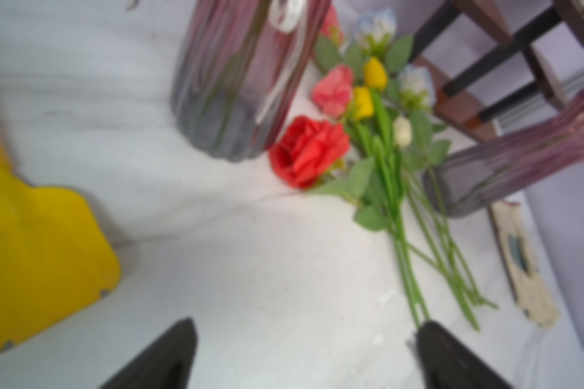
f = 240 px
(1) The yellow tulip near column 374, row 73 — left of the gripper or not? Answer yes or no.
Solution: no
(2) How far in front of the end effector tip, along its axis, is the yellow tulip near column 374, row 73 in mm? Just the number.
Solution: 343
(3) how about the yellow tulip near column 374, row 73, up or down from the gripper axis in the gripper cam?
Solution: up
